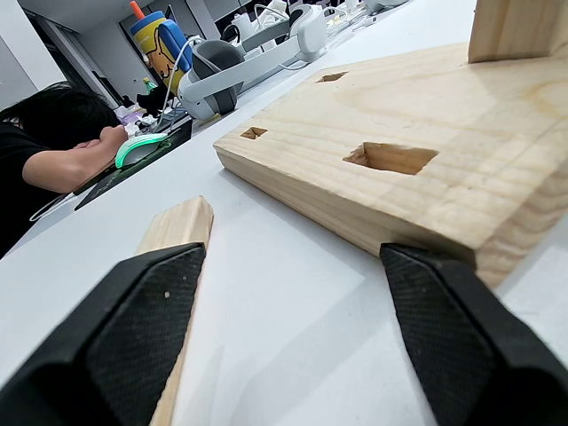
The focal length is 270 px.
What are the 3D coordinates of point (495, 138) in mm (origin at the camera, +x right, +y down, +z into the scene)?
(63, -29, 83)

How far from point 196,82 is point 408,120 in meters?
0.494

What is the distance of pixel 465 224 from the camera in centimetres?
6.6

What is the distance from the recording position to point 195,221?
14.6 cm

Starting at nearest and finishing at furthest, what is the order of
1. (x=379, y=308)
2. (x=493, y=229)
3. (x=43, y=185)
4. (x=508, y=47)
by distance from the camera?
(x=493, y=229), (x=379, y=308), (x=508, y=47), (x=43, y=185)

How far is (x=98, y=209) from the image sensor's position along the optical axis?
377 millimetres

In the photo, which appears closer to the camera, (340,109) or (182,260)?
(182,260)

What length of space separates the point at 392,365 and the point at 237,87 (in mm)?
599

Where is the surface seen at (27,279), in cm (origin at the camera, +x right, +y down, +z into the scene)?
(-27.9, 4.9, 28.3)

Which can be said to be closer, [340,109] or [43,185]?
[340,109]

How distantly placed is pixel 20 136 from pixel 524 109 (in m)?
1.026

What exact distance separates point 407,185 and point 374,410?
2.50 inches

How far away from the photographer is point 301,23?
0.435 meters

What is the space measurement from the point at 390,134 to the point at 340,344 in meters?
0.086

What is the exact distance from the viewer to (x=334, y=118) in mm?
149

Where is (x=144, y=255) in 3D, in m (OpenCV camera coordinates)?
(-0.041, 0.006, 0.076)

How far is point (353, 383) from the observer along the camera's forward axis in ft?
0.245

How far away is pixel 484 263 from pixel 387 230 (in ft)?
0.087

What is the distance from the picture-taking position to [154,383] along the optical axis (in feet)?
0.216

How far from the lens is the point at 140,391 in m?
0.061

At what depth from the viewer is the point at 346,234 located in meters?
0.114

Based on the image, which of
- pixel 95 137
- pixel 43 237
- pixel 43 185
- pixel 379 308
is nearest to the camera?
pixel 379 308
